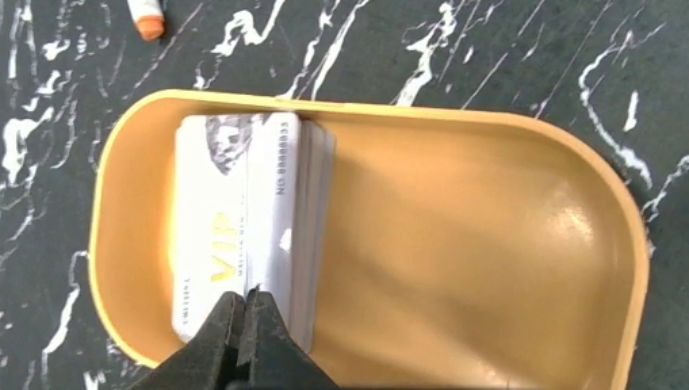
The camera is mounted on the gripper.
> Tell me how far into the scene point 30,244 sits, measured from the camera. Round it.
13 in from the camera.
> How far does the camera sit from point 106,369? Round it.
Somewhere near 11 in.
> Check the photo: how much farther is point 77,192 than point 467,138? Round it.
by 4 in
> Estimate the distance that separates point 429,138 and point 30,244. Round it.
The distance is about 10 in.
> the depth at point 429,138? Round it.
Estimated at 8 in.
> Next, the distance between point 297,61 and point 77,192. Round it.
The distance is about 6 in.
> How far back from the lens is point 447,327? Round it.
Depth: 8 in.
